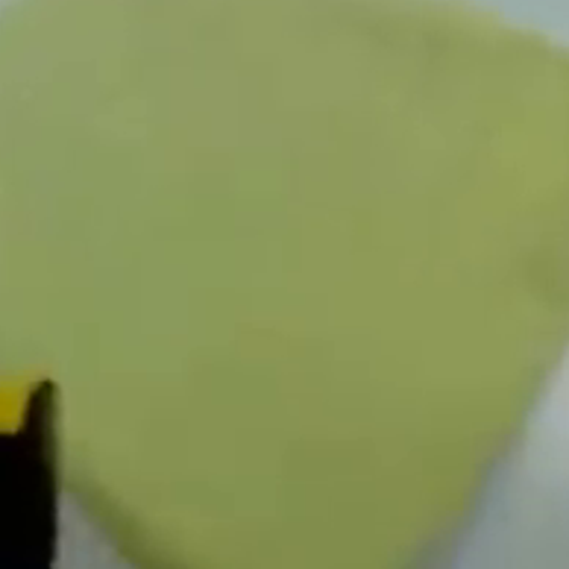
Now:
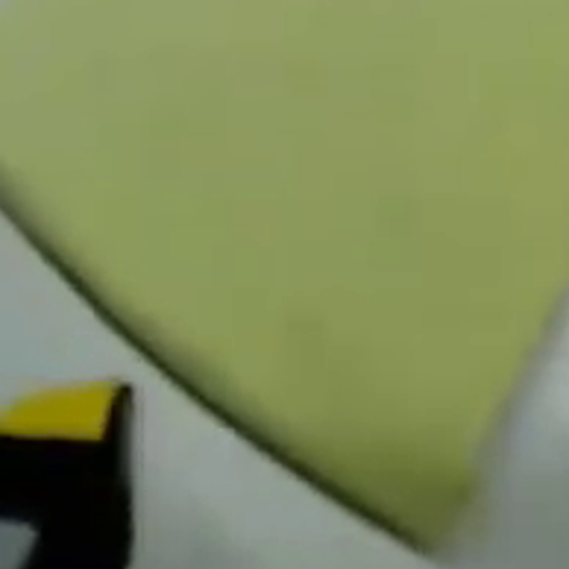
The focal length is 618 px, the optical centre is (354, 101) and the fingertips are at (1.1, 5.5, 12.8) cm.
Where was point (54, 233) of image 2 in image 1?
out of view
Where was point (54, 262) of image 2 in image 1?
out of view
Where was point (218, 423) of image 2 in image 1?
[130, 566]
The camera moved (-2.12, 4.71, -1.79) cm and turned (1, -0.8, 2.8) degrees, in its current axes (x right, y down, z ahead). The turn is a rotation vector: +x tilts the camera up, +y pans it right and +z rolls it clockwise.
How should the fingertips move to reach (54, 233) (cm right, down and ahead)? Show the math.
Same point in image 1: out of view, so can't triangulate
Depth ≈ 20.5 cm
Right of the camera ≈ -11.1 cm
Down from the camera ≈ 4.8 cm
From the fingertips = (right, down, depth) - fingertips = (-11.1, 4.8, 20.5) - (1.1, 5.5, 12.8) = (-12.2, -0.7, 7.7) cm
Between the fingers? no
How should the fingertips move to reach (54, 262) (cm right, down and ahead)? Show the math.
Same point in image 1: out of view, so can't triangulate
Depth ≈ 19.6 cm
Right of the camera ≈ -10.7 cm
Down from the camera ≈ 5.7 cm
From the fingertips = (right, down, depth) - fingertips = (-10.7, 5.7, 19.6) - (1.1, 5.5, 12.8) = (-11.8, 0.2, 6.8) cm
Between the fingers? no
